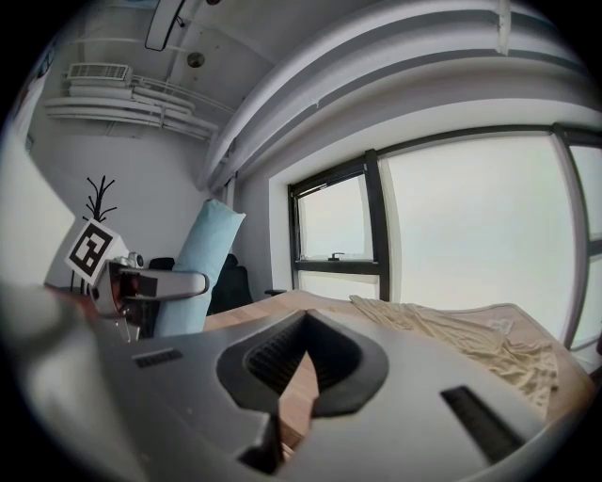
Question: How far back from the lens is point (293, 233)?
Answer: In camera coordinates, point (293, 233) has a depth of 1.53 meters.

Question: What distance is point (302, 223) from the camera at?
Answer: From the viewpoint of this photo, point (302, 223) is 1.55 meters away.

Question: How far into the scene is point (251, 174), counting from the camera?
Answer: Point (251, 174) sits 1.67 meters from the camera.

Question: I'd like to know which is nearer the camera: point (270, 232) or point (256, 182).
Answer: Between point (270, 232) and point (256, 182), the one more in the foreground is point (270, 232).

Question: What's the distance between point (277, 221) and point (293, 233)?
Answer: The direct distance between point (277, 221) and point (293, 233) works out to 0.23 meters.

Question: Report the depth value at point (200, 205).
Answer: The distance from the camera to point (200, 205) is 1.79 meters.

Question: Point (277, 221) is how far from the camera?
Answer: Seen from the camera, point (277, 221) lies at a depth of 1.42 meters.

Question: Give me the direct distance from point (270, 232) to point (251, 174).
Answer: Between point (270, 232) and point (251, 174), the distance is 0.90 meters.

